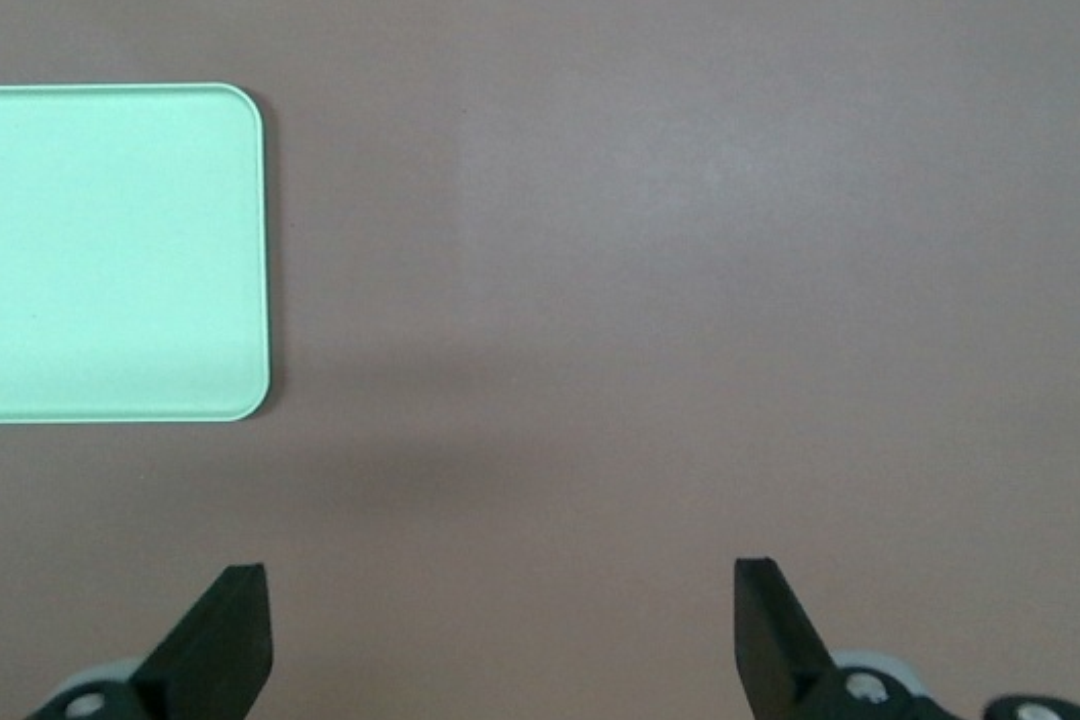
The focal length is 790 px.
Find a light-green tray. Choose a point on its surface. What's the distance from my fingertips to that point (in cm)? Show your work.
Where the fingertips would meet: pixel (503, 573), depth: about 16.4 cm
Light-green tray: pixel (80, 226), depth: about 62.9 cm
Forward = object depth - fingertip depth = 62.9 - 16.4 = 46.5 cm
Right of the fingertips: about -36.9 cm
Down from the fingertips: about -10.7 cm
Total distance = sqrt(forward^2 + right^2 + down^2) = sqrt(46.5^2 + (-36.9)^2 + (-10.7)^2) = 60.3 cm
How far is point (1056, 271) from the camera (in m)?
0.631
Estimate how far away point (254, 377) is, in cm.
63.6
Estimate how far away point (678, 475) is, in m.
0.641
